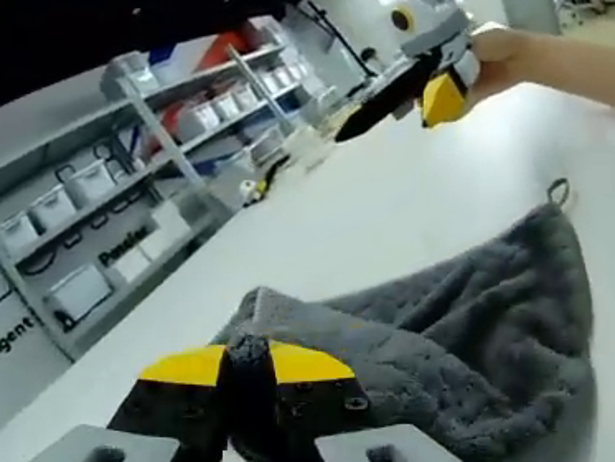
Behind the surface at (48, 357), at a greater camera distance, sits the surface at (139, 50), by 141 centimetres.
From the viewpoint, the surface at (93, 75) is farther than the surface at (386, 228) by approximately 236 centimetres.
Looking at the surface at (398, 141) and the surface at (40, 444), what sits nearer the lens is the surface at (40, 444).
As the crow flies, the surface at (40, 444) to the surface at (398, 141) is 94 centimetres.
The surface at (187, 81) lies at roughly 291 centimetres from the camera.
